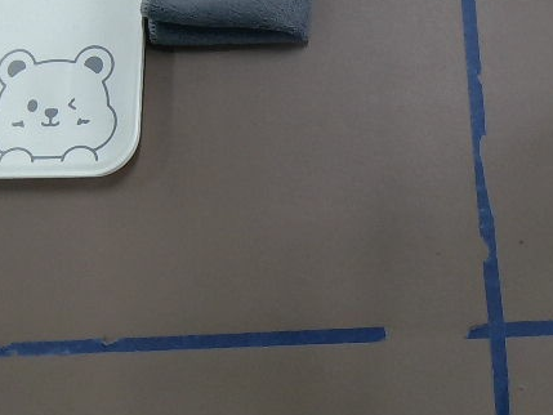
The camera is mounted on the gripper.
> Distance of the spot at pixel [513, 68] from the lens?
about 412 mm
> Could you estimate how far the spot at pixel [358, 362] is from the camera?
about 394 mm
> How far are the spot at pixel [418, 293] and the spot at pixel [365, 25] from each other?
about 197 mm
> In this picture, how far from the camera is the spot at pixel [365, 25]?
about 434 mm
